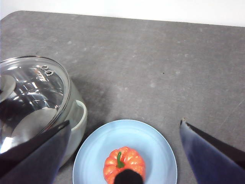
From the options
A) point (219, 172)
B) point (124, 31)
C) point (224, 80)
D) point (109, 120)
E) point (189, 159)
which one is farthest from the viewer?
point (124, 31)

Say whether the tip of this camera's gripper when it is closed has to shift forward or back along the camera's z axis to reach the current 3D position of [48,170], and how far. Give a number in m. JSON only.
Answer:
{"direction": "back", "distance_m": 0.048}

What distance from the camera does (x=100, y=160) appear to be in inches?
14.46

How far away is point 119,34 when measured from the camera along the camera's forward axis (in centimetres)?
65.9

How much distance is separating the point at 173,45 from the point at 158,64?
0.351 ft

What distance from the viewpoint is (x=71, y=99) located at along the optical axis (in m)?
0.32

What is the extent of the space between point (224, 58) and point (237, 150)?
0.53m

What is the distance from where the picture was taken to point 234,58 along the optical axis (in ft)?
1.72

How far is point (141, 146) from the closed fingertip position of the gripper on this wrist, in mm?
265

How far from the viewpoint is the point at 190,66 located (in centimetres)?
52.1

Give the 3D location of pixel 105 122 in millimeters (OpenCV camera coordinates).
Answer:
(-49, 77, 426)

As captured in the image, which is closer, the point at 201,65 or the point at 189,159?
the point at 189,159

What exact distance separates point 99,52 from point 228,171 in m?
0.57

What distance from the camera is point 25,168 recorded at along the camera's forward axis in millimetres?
68

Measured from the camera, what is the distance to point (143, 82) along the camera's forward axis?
498mm

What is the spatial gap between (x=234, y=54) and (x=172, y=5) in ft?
0.92

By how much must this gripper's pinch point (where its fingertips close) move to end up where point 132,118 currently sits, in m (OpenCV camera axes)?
(0.018, 0.041, 0.294)

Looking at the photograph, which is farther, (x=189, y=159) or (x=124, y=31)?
(x=124, y=31)

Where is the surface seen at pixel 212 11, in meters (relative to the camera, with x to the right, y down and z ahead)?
(0.309, -0.285, 0.616)

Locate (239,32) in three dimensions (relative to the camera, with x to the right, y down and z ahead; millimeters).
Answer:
(398, -206, 604)

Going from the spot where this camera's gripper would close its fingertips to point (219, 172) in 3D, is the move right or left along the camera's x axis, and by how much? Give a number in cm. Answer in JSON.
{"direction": "right", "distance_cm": 4.1}

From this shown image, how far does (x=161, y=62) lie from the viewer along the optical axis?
0.54 meters

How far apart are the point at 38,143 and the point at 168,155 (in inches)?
12.56

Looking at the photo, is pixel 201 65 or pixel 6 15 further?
pixel 6 15

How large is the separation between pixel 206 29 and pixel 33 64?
579 millimetres

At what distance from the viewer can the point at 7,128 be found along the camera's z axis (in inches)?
15.74

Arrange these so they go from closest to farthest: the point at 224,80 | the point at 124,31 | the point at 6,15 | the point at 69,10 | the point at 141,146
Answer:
the point at 141,146
the point at 224,80
the point at 124,31
the point at 69,10
the point at 6,15
